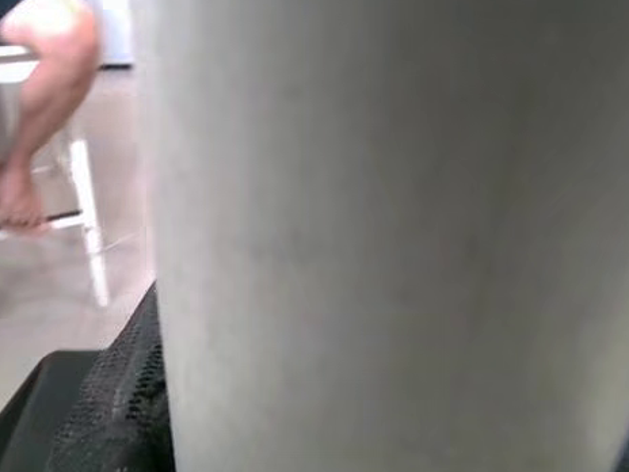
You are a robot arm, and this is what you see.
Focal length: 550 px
A string stretched from the point at column 301, row 220 to the point at column 518, row 101 would measure 2.1 centimetres.
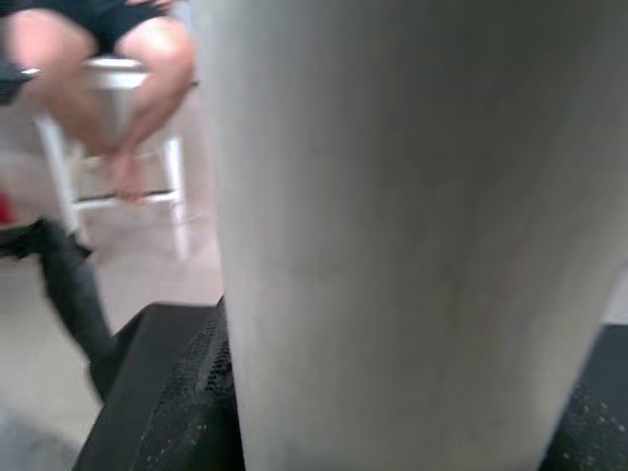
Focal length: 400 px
A string stretched from the point at column 544, row 20 to the point at column 181, row 365 would measure 6.9 centimetres.
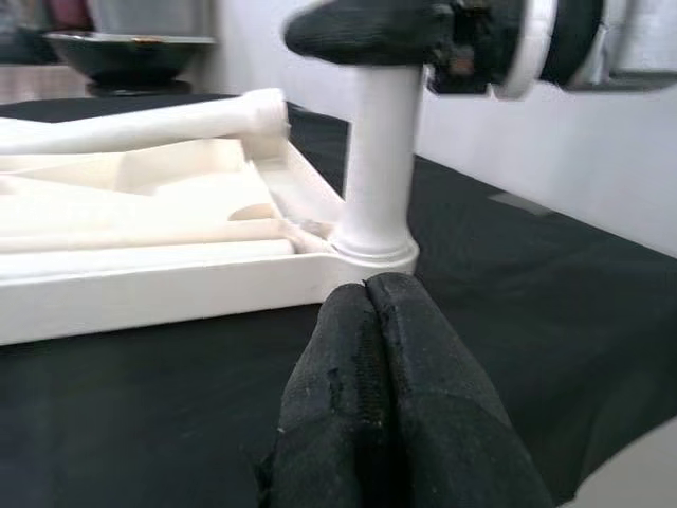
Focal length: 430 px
A string stretched from the point at column 279, row 233 to the standing leg at column 381, row 160 would measure 7.6 centimetres.
